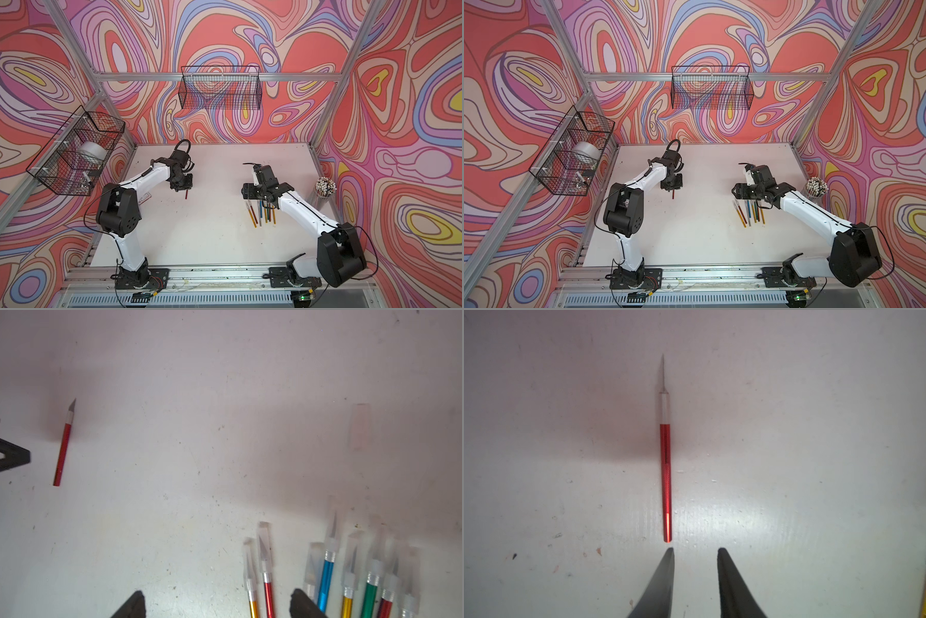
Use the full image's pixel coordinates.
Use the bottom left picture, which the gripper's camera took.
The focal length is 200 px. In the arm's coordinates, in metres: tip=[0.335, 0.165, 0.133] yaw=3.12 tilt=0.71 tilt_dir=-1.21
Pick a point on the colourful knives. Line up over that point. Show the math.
Colourful knives: pixel (326, 580)
Going straight down, the gripper lands at: (255, 561)
Gap right in the picture ≈ 0.065 m
Gap up in the picture ≈ -0.013 m
Picture right, in the arm's axes = (cos(yaw), sin(yaw)) = (cos(3.12), sin(3.12)) = (-1.000, 0.022)
Picture up, in the arm's axes = (-sin(yaw), cos(yaw)) = (-0.022, -1.000)
Move = gap right × picture right + gap up × picture up = 0.065 × (-1.000, 0.022) + (-0.013) × (-0.022, -1.000) = (-0.065, 0.014) m
Goal = tip + move = (0.335, 0.165) + (-0.065, 0.014) = (0.270, 0.179) m
Distance to move = √((-0.065)² + 0.014²) = 0.066 m
Lined up before moving (within 0.02 m)? 0.066 ≥ 0.02, so no
